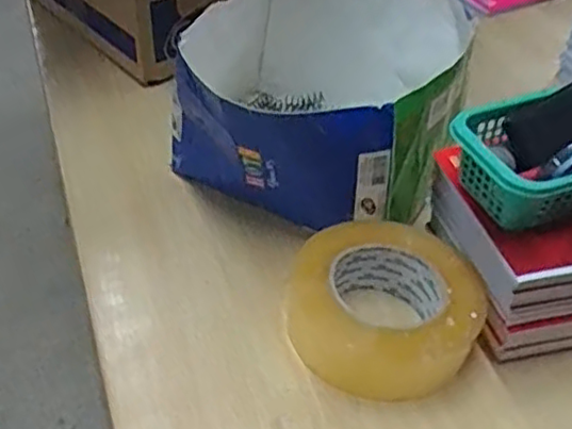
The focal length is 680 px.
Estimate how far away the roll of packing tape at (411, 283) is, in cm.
48.9
